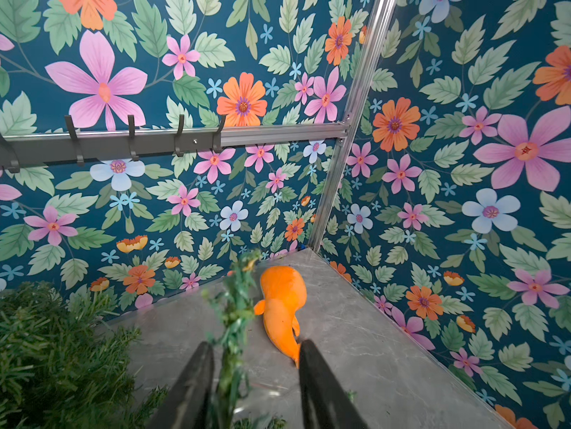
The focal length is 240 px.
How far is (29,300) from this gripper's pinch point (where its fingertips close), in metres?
0.268

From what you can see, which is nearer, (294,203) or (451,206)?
(451,206)

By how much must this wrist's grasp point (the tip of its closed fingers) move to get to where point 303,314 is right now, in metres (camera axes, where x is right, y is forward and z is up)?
(0.055, 0.555, -0.201)

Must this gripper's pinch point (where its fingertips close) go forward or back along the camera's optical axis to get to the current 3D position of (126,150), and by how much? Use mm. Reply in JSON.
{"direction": "forward", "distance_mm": 279}

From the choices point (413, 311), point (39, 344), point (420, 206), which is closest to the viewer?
point (39, 344)

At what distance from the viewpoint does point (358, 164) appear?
73.6 cm

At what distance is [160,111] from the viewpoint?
40.4 centimetres

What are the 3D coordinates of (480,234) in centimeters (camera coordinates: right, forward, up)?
(41.0, 55.7, -4.0)

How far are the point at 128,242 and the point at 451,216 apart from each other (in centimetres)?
72.2

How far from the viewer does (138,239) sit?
493 millimetres

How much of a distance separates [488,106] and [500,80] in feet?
0.131

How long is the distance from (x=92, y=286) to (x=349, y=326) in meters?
0.621

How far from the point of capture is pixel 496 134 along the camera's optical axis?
503 millimetres

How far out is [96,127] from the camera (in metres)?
0.356

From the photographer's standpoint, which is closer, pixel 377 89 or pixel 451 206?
pixel 451 206

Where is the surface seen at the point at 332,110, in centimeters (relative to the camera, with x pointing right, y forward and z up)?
(12.1, 66.1, 26.0)

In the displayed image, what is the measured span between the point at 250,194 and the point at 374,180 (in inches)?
13.96

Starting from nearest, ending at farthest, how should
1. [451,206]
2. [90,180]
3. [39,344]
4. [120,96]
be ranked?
1. [39,344]
2. [120,96]
3. [90,180]
4. [451,206]

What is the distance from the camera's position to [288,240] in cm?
83.8

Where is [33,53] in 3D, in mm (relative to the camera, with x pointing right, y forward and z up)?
(-330, 278, 198)

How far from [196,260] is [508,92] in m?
0.729

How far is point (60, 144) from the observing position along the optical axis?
313 mm

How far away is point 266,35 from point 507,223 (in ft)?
1.905

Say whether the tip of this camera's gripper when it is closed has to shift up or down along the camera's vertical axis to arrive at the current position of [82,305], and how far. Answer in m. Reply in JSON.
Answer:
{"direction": "down", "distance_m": 0.036}

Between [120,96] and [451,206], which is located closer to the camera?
[120,96]

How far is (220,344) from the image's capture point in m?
0.088

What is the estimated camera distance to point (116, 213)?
1.441 feet
